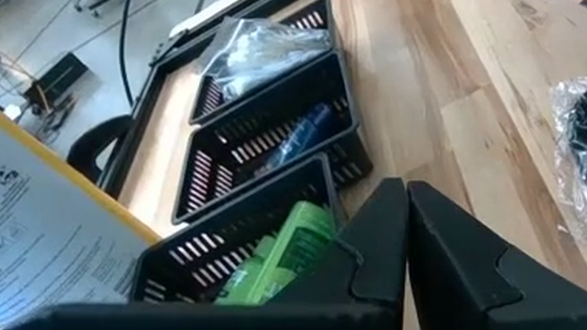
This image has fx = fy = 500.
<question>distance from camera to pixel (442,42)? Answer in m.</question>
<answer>Pixel (442,42) sits about 0.422 m away.</answer>
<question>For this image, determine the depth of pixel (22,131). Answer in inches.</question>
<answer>13.5 in from the camera.</answer>
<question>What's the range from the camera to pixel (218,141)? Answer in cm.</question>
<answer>Looks like 46.3 cm.</answer>
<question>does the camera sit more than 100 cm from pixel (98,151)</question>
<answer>No.</answer>
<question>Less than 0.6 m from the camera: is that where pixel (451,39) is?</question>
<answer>Yes.</answer>
